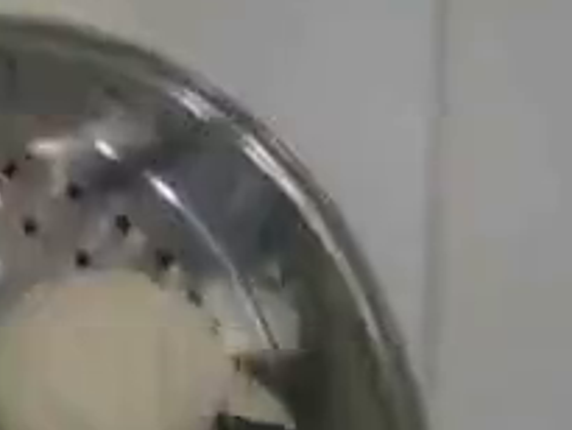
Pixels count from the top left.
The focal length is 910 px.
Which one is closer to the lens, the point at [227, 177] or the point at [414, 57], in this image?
point at [227, 177]
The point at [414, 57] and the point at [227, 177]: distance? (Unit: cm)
38.7
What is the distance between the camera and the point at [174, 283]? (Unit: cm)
37.5
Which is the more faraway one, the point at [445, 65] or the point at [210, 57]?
point at [445, 65]
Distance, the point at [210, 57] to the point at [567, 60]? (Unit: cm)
22.1
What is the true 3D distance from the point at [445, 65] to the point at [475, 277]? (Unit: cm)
16.7
